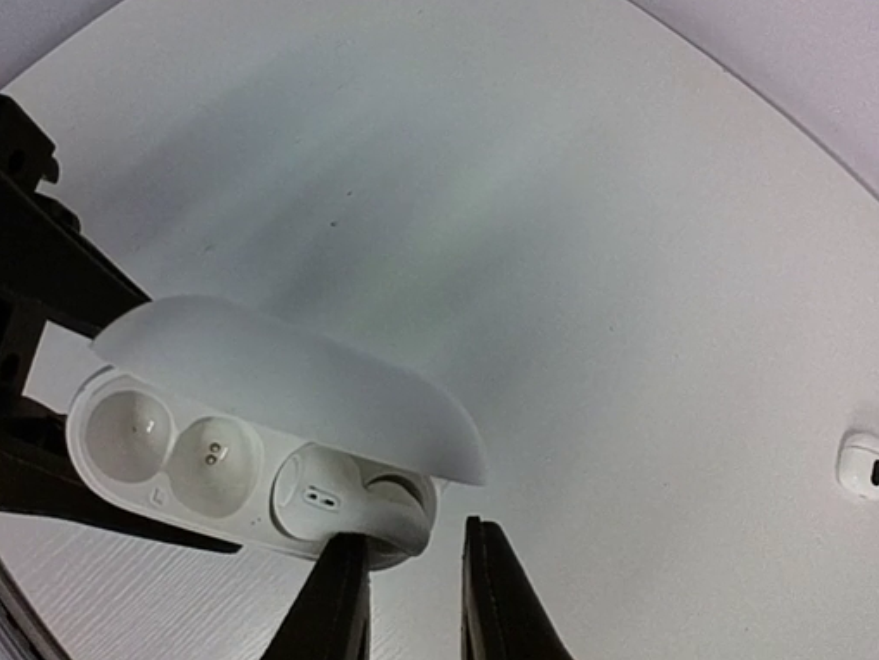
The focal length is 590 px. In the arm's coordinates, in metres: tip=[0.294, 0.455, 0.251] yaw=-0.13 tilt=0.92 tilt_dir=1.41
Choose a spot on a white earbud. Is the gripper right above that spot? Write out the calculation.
White earbud: pixel (325, 500)
Spot straight below the gripper: (407, 558)
Offset right in the picture ≈ -0.012 m
Offset up in the picture ≈ 0.009 m
Picture right, in the arm's axes = (cos(yaw), sin(yaw)) = (cos(-0.13), sin(-0.13)) = (0.992, -0.130)
Picture up, in the arm's axes = (-sin(yaw), cos(yaw)) = (0.130, 0.992)
Move = offset right × picture right + offset up × picture up = -0.012 × (0.992, -0.130) + 0.009 × (0.130, 0.992) = (-0.011, 0.010) m
Goal = tip + move = (0.294, 0.455) + (-0.011, 0.010) = (0.283, 0.465) m
Distance to move = √((-0.011)² + 0.010²) = 0.015 m
Lined up (within 0.02 m)? 0.015 < 0.02, so yes
